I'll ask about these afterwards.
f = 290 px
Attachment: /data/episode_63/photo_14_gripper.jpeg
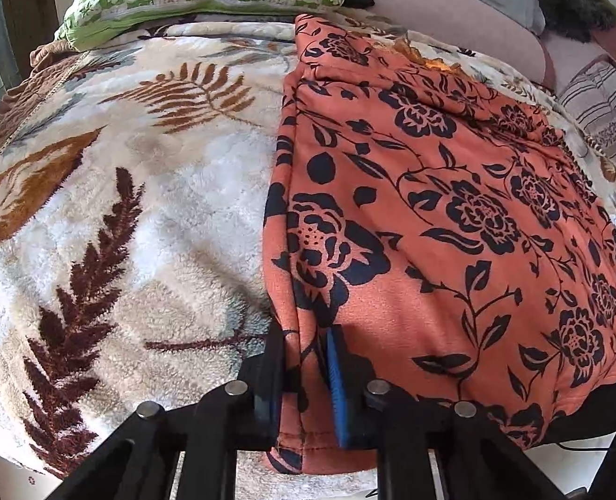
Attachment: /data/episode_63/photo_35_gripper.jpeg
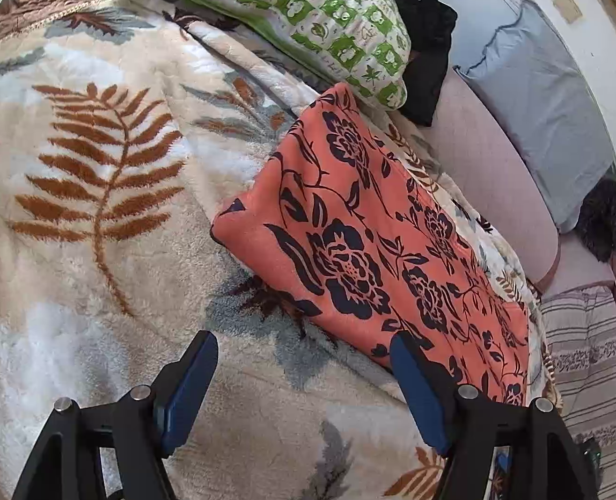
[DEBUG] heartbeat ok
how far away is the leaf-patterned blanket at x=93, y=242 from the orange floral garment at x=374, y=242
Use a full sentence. The Euclidean distance from the orange floral garment at x=374, y=242 to the leaf-patterned blanket at x=93, y=242 measures 18.9 cm.
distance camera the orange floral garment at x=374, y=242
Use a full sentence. In camera coordinates, the orange floral garment at x=374, y=242 has a depth of 21.9 cm.
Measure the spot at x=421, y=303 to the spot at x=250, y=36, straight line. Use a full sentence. The spot at x=421, y=303 and the spot at x=250, y=36 are 39.4 cm apart.
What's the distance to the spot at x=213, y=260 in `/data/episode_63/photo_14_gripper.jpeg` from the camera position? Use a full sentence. The spot at x=213, y=260 in `/data/episode_63/photo_14_gripper.jpeg` lies at roughly 13.3 cm from the camera.
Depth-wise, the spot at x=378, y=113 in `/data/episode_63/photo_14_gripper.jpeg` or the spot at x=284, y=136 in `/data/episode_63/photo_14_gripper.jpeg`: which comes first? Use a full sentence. In the depth comparison of the spot at x=378, y=113 in `/data/episode_63/photo_14_gripper.jpeg` and the spot at x=284, y=136 in `/data/episode_63/photo_14_gripper.jpeg`, the closer one is the spot at x=284, y=136 in `/data/episode_63/photo_14_gripper.jpeg`.
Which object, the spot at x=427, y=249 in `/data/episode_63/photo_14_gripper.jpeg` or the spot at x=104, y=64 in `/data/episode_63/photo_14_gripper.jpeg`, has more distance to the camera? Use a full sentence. Of the spot at x=427, y=249 in `/data/episode_63/photo_14_gripper.jpeg` and the spot at x=104, y=64 in `/data/episode_63/photo_14_gripper.jpeg`, the camera is farther from the spot at x=104, y=64 in `/data/episode_63/photo_14_gripper.jpeg`.
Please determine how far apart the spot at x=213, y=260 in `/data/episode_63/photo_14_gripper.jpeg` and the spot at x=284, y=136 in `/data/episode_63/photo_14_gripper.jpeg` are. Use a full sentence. The distance of the spot at x=213, y=260 in `/data/episode_63/photo_14_gripper.jpeg` from the spot at x=284, y=136 in `/data/episode_63/photo_14_gripper.jpeg` is about 10.0 cm.
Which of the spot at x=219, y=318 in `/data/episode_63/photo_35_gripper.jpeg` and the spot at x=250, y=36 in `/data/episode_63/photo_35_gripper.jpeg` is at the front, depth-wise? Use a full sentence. Of the spot at x=219, y=318 in `/data/episode_63/photo_35_gripper.jpeg` and the spot at x=250, y=36 in `/data/episode_63/photo_35_gripper.jpeg`, the camera is closer to the spot at x=219, y=318 in `/data/episode_63/photo_35_gripper.jpeg`.
